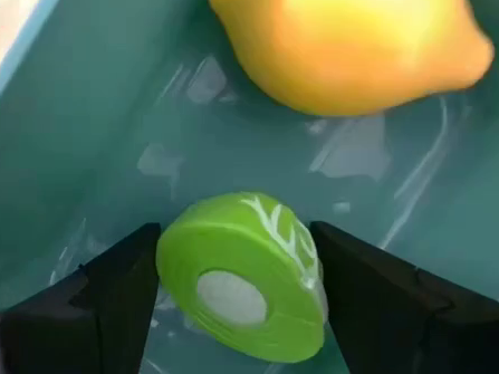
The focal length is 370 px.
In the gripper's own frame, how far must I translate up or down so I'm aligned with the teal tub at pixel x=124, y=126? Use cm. 3.2 cm up
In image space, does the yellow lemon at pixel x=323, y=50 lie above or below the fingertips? above
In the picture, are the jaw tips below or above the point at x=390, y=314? above
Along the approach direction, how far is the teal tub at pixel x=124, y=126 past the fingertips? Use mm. about 8 mm
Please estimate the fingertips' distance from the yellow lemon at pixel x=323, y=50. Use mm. about 58 mm
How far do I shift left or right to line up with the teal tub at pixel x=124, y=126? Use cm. 3.3 cm to the left
